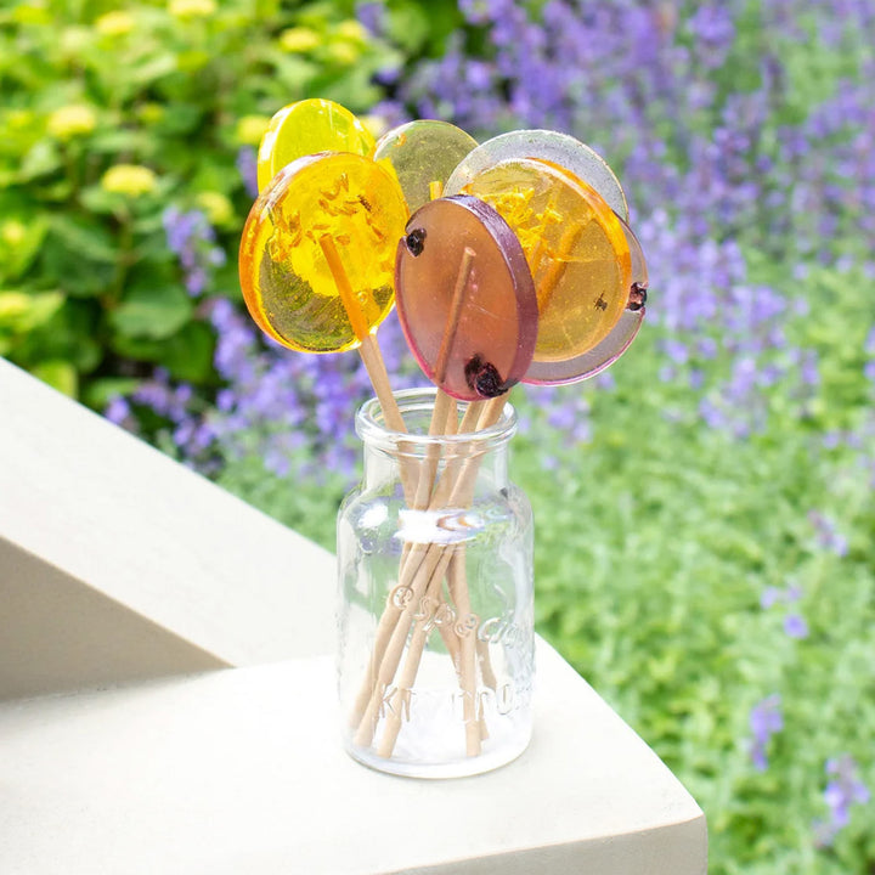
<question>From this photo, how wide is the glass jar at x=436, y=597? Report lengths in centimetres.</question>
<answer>4.7cm</answer>
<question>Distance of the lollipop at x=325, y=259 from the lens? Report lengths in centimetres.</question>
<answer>47.1cm</answer>
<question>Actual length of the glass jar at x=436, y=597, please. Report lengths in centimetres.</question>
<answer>9.6cm</answer>
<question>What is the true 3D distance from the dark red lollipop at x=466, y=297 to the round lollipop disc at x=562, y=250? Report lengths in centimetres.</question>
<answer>2.7cm</answer>
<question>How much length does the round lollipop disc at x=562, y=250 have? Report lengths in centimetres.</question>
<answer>4.5cm</answer>
